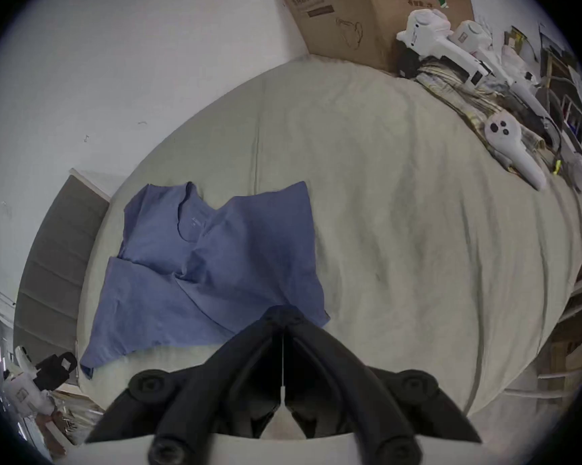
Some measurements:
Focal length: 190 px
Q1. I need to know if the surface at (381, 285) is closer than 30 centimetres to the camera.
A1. yes

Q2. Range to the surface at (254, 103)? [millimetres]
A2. 477 millimetres

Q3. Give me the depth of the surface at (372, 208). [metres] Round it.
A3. 0.20 metres

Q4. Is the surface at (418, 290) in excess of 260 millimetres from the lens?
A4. no

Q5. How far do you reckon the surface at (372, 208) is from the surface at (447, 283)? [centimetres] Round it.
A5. 11 centimetres

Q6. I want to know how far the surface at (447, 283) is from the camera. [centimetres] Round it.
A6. 13 centimetres

